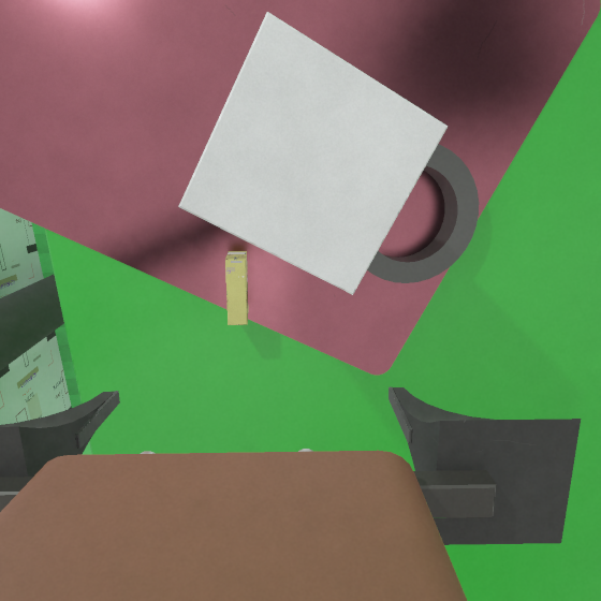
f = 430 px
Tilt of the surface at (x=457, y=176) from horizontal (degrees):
0
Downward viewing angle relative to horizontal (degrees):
74
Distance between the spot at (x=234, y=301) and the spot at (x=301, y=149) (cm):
17
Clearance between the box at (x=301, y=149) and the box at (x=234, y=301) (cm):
3
